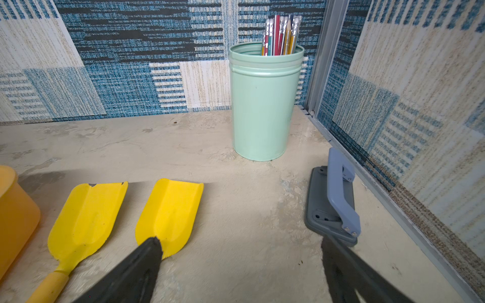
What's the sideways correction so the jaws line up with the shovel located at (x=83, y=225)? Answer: 197 millimeters left.
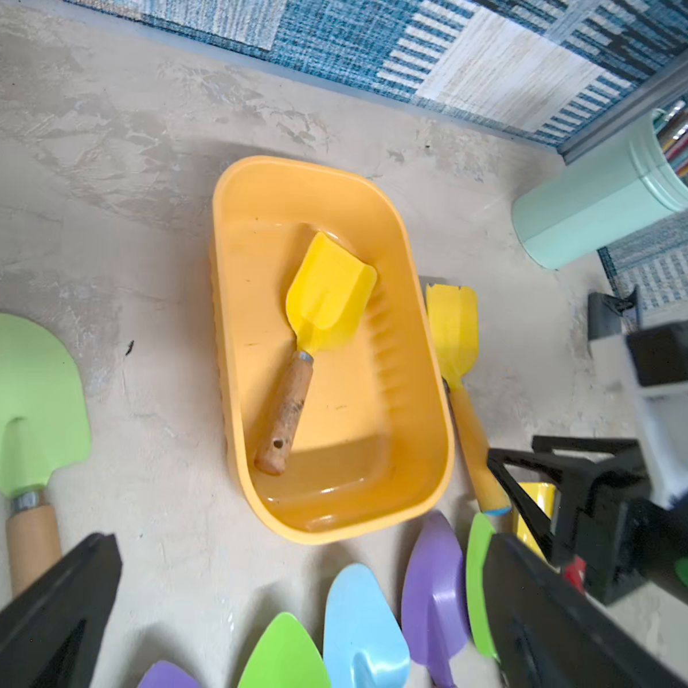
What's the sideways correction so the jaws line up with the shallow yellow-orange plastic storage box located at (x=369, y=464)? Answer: 54 millimeters right.
